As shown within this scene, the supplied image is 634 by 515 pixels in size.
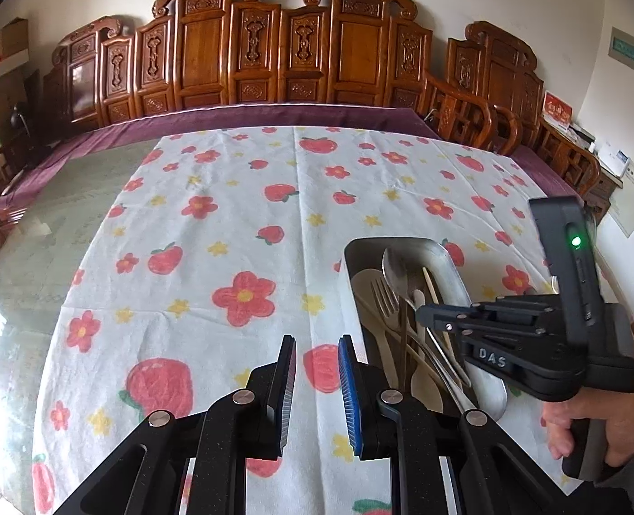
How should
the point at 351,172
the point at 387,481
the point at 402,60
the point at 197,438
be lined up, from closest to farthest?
the point at 197,438 < the point at 387,481 < the point at 351,172 < the point at 402,60

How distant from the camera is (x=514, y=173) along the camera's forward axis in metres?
0.619

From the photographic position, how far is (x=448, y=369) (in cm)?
23.3

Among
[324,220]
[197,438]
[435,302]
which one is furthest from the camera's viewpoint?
[324,220]

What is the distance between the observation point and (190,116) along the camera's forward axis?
980 mm

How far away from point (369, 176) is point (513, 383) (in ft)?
1.405

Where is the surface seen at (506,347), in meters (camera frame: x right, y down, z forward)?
(0.108, 0.049, 0.125)

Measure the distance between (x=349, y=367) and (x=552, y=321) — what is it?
14.4cm

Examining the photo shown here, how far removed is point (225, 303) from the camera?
28.7cm

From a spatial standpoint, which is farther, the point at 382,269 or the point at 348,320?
the point at 382,269

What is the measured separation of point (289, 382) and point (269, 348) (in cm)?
17.5

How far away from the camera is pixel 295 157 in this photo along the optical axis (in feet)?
1.669

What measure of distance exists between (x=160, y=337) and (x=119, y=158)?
522mm

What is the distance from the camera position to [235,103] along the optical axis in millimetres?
1098

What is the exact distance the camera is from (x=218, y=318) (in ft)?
0.900

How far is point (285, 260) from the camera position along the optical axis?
1.095 ft

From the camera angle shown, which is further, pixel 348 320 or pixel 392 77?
pixel 392 77

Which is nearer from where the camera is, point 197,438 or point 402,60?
point 197,438

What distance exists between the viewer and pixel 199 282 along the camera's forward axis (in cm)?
30.2

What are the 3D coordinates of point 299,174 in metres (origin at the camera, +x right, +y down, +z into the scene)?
(-0.031, -0.143, 0.467)

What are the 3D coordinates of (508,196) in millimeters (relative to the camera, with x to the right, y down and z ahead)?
(431, -145, 514)

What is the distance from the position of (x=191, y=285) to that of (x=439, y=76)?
1454 millimetres

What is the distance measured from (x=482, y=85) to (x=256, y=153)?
1342 mm
